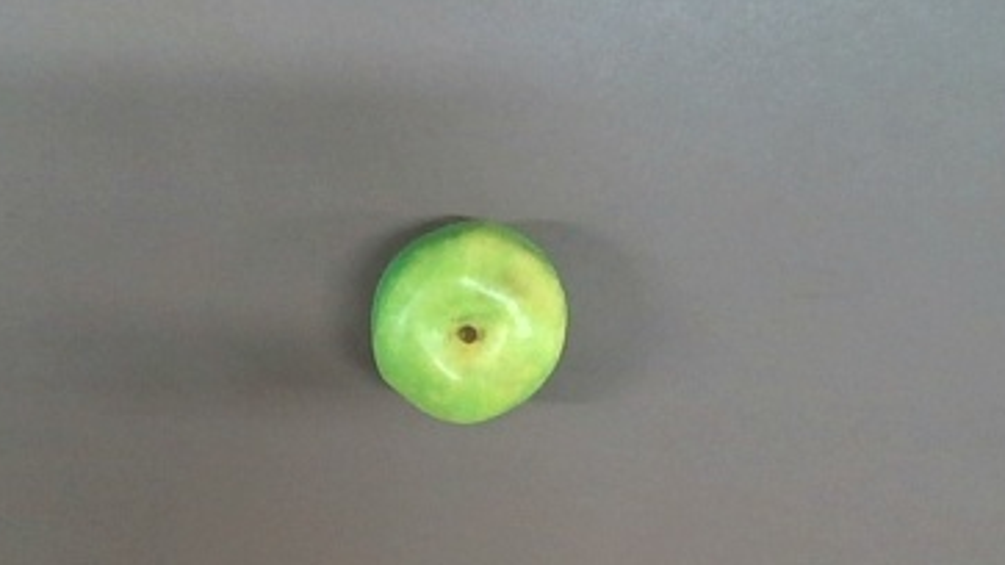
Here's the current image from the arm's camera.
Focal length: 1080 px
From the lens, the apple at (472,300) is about 0.41m away.
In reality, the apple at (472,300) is 0.08m wide.
